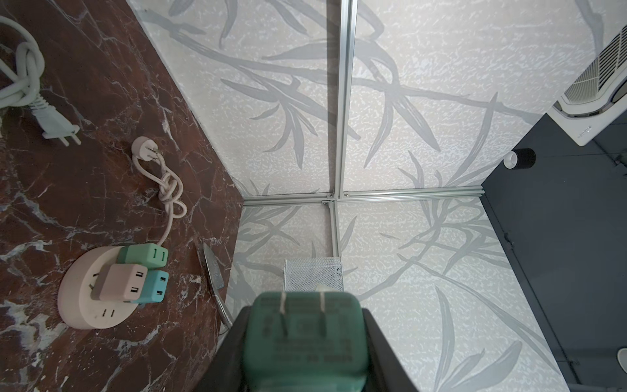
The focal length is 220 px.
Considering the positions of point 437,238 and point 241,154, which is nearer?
point 241,154

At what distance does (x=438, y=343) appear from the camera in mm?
640

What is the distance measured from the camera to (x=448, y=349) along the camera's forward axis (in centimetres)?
62.9

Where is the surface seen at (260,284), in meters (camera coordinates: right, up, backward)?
(-0.180, -0.287, -0.763)

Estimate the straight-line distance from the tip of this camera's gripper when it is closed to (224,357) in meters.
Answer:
0.037

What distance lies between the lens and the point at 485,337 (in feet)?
2.083

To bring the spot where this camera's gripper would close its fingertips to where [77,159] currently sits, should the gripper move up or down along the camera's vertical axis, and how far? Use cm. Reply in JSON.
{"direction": "up", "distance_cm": 9.5}

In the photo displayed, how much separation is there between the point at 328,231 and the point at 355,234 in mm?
103

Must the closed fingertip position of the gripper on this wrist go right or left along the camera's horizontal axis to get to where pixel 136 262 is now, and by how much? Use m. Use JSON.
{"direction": "left", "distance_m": 0.242}

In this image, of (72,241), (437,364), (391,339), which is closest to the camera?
(391,339)

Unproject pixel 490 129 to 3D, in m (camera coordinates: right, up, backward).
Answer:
(0.527, 0.182, -0.648)

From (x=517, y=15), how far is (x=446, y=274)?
2.143 ft

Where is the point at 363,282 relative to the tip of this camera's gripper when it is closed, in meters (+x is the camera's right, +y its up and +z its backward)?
(0.174, -0.224, -0.647)

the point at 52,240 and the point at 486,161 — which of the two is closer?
the point at 52,240

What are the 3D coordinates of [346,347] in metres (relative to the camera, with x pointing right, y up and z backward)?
(0.011, -0.046, -0.071)

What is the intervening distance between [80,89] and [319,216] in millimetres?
708

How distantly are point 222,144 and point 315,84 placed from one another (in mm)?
344

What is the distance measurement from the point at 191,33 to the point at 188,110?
0.506ft

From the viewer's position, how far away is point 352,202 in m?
0.891

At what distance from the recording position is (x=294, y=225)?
0.868m

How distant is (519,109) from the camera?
0.596 meters

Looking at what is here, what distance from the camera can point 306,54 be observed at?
0.489 m

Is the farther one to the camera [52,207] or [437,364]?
[437,364]

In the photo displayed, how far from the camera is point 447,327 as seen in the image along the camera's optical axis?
656 mm

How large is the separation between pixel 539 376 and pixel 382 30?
0.899m

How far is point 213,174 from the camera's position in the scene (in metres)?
0.645

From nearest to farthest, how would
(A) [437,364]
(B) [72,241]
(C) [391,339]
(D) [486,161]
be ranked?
(C) [391,339] < (B) [72,241] < (A) [437,364] < (D) [486,161]
